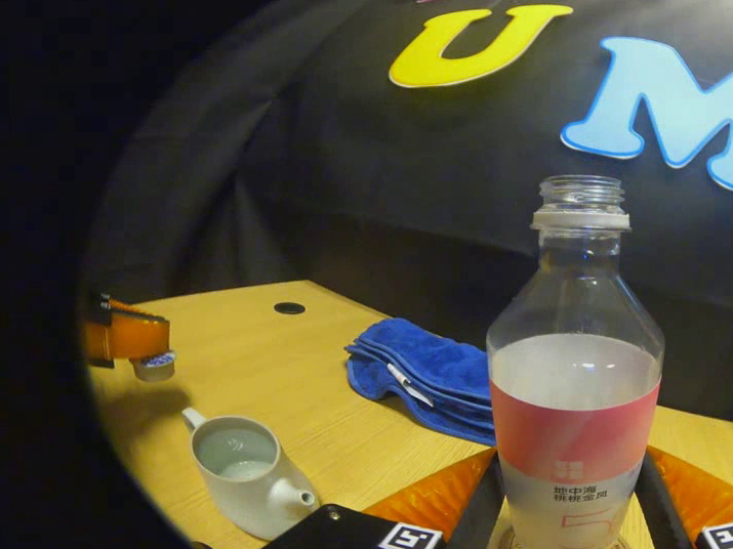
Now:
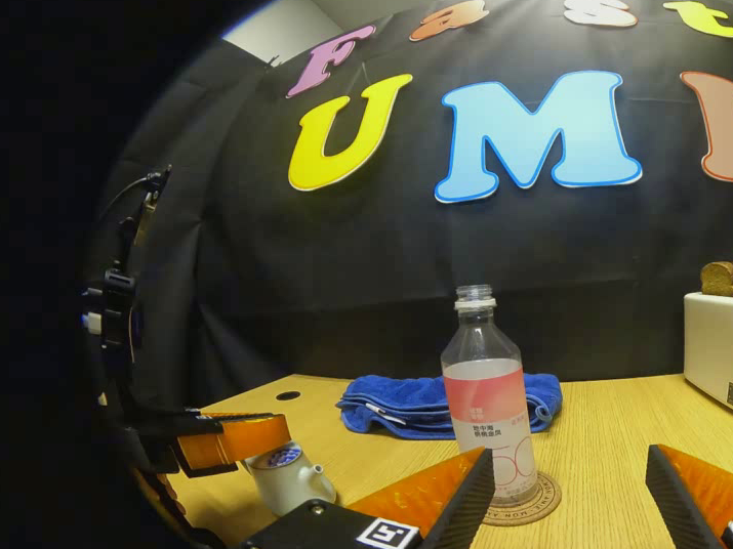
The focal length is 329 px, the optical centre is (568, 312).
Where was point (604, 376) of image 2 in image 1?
[664, 404]
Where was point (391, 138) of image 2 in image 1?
[527, 61]
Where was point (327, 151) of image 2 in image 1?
[446, 53]
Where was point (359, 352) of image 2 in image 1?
[395, 282]
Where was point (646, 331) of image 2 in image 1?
[729, 370]
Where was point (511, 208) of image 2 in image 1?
[642, 184]
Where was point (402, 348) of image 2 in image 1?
[448, 295]
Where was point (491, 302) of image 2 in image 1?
moved
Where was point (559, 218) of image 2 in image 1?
[689, 217]
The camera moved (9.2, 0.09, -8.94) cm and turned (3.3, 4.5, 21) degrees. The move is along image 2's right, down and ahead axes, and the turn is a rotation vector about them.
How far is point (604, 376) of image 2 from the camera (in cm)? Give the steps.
In image 1: (664, 404)
Lens distortion: too large to triangulate
Estimated depth ≈ 52.8 cm
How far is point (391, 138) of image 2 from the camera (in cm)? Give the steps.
In image 1: (527, 61)
Lens distortion: too large to triangulate
Estimated depth ≈ 47.1 cm
